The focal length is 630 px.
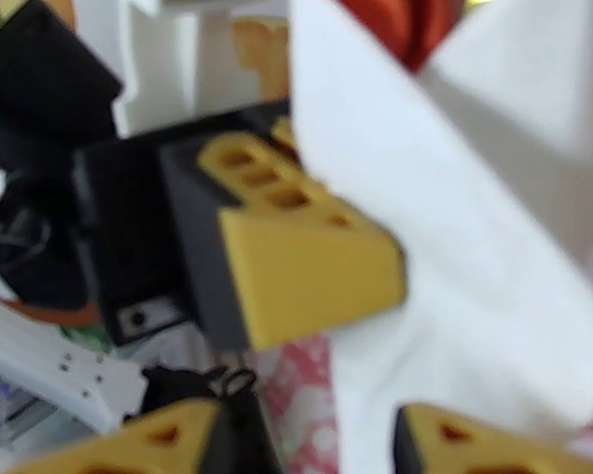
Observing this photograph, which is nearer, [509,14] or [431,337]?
[509,14]

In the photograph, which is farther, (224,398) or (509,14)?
(224,398)

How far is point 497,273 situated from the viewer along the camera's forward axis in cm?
10.1

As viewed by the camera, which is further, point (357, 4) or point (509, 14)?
point (357, 4)

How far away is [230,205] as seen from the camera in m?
0.137

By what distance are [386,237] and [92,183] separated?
0.290ft

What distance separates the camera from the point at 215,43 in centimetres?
19.1

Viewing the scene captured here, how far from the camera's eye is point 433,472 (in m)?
0.072

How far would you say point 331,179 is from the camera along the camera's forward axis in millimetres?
138

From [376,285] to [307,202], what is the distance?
0.027 m

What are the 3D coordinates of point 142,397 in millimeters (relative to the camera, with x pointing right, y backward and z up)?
(-125, -486, -134)

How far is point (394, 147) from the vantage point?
0.373 ft

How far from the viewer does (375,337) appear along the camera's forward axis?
0.143 metres

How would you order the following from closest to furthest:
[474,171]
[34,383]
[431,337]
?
[474,171] < [431,337] < [34,383]

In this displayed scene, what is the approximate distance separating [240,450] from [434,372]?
0.471 metres

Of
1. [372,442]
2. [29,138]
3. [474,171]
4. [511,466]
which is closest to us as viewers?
[511,466]

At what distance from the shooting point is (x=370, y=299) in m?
0.132

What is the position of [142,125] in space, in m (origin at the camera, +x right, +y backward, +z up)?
(-0.050, -0.195, 0.035)

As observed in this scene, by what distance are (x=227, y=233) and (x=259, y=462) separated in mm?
476

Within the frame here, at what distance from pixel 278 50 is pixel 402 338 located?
0.617 meters

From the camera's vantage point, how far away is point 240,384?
65.2cm

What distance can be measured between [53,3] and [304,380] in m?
0.480

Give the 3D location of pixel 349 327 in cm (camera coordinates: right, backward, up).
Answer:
(1.3, -15.0, -2.2)
